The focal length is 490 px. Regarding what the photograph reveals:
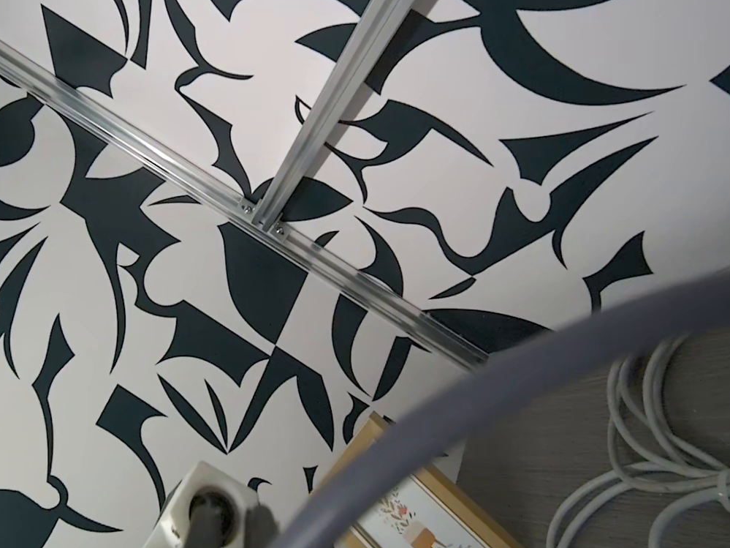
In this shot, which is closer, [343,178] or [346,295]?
[343,178]

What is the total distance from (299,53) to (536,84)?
0.724 ft

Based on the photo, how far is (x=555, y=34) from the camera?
427 mm

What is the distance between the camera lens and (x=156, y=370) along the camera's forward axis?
64.4cm

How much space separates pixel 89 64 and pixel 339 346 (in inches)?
21.27

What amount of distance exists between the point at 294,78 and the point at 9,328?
47.5 centimetres

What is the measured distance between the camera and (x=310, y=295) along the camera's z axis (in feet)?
2.585

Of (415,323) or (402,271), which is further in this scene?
(415,323)

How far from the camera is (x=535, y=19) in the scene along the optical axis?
1.379 ft

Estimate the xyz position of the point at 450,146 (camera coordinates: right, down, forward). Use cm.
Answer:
(8.2, -12.6, 55.1)

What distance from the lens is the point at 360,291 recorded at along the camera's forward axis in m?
0.807

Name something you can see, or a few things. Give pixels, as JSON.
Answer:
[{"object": "coiled white cord", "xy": [722, 479]}]

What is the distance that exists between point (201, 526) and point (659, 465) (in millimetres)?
483

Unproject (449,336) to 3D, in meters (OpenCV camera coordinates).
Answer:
(0.120, 0.091, 0.846)

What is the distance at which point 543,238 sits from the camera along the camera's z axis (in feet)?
2.011

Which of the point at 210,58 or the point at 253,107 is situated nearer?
the point at 210,58

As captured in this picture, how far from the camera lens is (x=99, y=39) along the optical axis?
22.44 inches

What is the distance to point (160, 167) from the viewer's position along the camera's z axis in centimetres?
71.6
